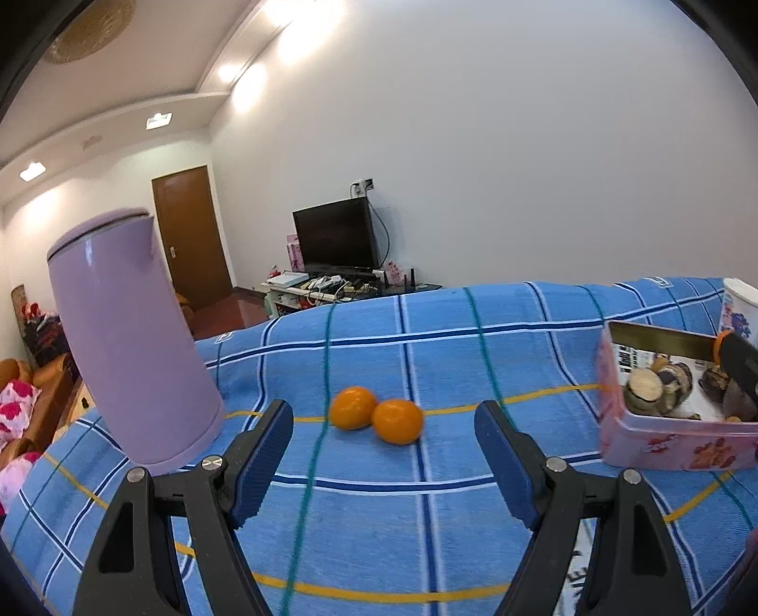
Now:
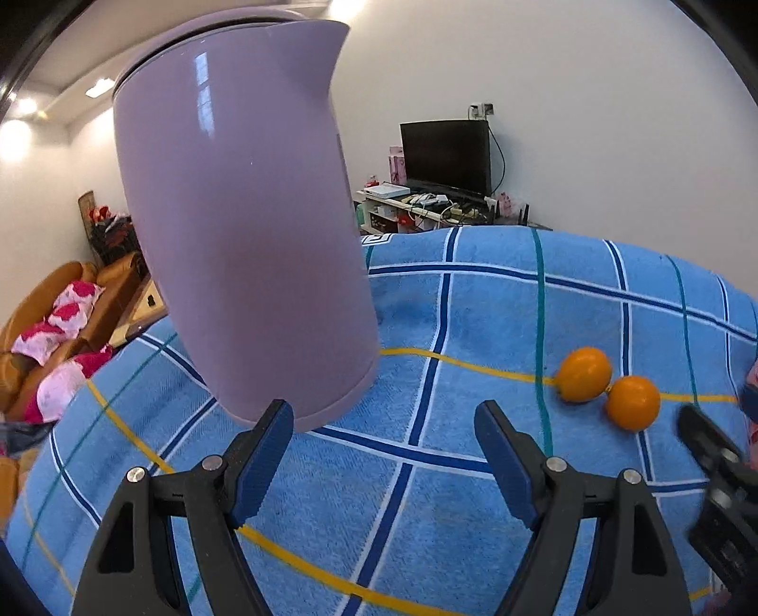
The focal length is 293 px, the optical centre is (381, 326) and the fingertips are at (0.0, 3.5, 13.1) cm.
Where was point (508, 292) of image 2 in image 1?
[302, 359]
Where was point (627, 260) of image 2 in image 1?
[413, 308]
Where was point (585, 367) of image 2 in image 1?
[349, 402]
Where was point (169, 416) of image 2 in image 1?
[100, 470]
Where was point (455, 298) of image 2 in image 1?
[268, 371]
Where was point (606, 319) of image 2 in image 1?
[387, 360]
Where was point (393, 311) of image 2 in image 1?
[235, 387]
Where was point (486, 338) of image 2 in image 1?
[290, 395]
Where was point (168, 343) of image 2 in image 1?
[96, 423]
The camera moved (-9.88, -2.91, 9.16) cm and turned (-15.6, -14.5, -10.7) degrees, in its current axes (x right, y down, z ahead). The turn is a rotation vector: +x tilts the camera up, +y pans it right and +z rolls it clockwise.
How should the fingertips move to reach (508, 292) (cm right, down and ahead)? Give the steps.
In image 1: (302, 359)
Lens distortion: too large to triangulate
Depth by eye ≈ 20.5 cm
Right of the camera ≈ 9.6 cm
Down from the camera ≈ -2.6 cm
Offset = (right, down, depth) - fingertips = (9.6, -2.6, 20.5) - (0.0, 3.5, 13.1) = (9.6, -6.1, 7.4) cm
Between the fingers? no
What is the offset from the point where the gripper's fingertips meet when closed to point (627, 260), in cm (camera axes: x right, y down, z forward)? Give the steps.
In image 1: (413, 308)
Lens distortion: too large to triangulate
Depth by eye ≈ 18.3 cm
Right of the camera ≈ 21.7 cm
Down from the camera ≈ -5.8 cm
Offset = (right, down, depth) - fingertips = (21.7, -5.8, 18.3) - (0.0, 3.5, 13.1) = (21.7, -9.3, 5.2) cm
Between the fingers? no
